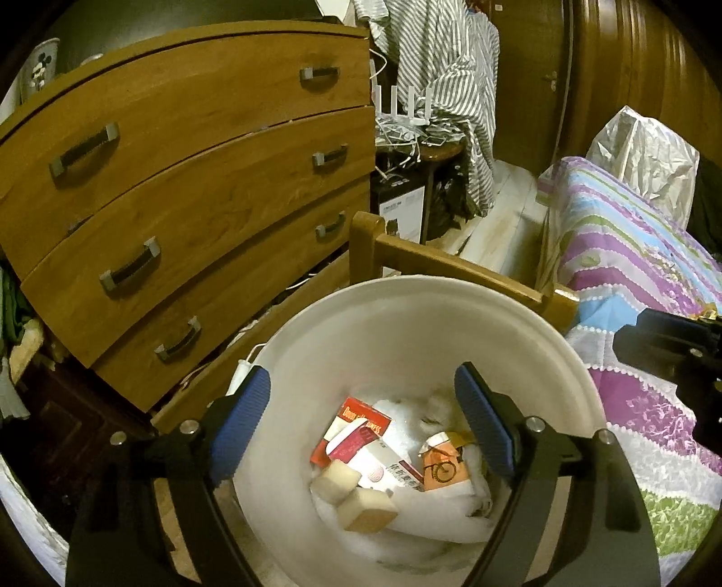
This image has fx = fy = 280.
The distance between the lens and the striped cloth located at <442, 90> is 89 centimetres.
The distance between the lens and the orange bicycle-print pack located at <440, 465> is 25 centimetres.
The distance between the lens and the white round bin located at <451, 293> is 22 centimetres.
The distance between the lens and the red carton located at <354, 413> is 28 centimetres.
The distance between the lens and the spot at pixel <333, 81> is 44 centimetres.
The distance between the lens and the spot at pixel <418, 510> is 21 centimetres.
